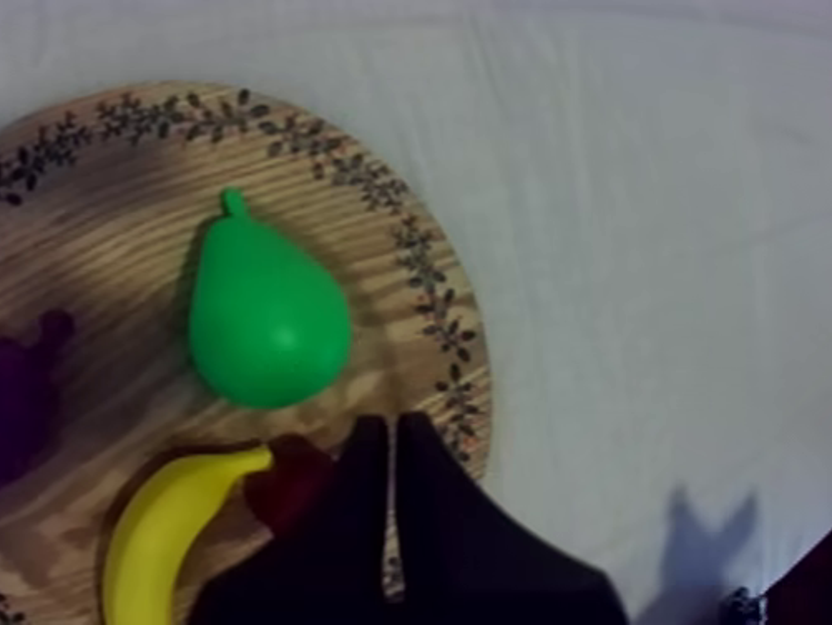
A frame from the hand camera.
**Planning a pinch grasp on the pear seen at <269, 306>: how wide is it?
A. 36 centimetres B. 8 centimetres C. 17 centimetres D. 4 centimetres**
B. 8 centimetres

